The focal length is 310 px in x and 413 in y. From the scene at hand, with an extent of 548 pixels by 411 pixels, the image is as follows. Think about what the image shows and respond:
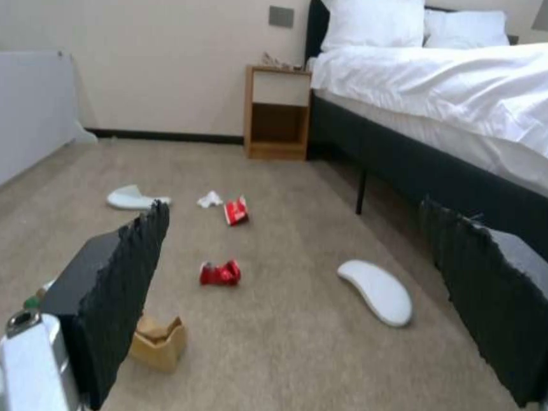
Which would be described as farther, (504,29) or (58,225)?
(504,29)

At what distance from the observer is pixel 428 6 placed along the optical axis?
2360 millimetres

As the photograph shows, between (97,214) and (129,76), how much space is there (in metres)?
1.12

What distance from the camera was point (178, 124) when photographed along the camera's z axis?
2211 mm

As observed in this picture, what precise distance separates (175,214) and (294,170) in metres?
0.86

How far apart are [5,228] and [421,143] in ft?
4.77

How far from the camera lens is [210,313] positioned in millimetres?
822

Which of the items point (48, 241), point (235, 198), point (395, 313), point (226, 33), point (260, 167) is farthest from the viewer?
point (226, 33)

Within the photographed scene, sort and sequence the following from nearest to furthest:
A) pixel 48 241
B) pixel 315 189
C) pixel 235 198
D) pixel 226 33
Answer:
1. pixel 48 241
2. pixel 235 198
3. pixel 315 189
4. pixel 226 33

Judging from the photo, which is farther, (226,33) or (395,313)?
(226,33)

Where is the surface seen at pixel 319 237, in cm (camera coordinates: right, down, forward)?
(18.0, 9.7, 124.0)

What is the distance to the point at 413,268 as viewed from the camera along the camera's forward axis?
3.601 ft

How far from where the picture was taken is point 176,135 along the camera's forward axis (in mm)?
2228

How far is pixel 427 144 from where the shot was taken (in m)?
1.01

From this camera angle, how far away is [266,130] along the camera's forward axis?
209.7cm

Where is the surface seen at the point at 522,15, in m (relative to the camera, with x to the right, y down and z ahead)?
(2.005, -1.151, 2.528)

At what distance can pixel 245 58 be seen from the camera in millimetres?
2207

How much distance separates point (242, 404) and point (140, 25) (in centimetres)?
200.7

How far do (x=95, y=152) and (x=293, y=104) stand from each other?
1239 mm

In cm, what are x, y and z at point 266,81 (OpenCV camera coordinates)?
(-4.5, -58.2, 195.2)

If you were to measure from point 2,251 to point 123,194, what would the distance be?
1.427ft

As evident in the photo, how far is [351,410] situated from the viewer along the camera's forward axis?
63.1 cm

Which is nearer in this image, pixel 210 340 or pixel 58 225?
pixel 210 340
